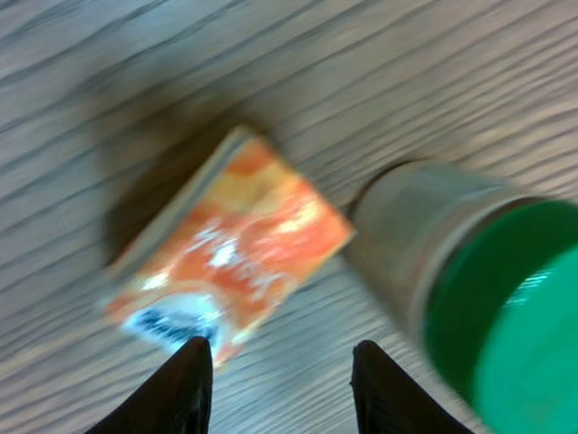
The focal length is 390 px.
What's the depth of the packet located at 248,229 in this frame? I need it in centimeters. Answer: ~11.7 cm.
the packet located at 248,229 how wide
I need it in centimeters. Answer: ~4.8 cm.
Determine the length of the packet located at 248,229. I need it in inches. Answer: ~2.7 in.
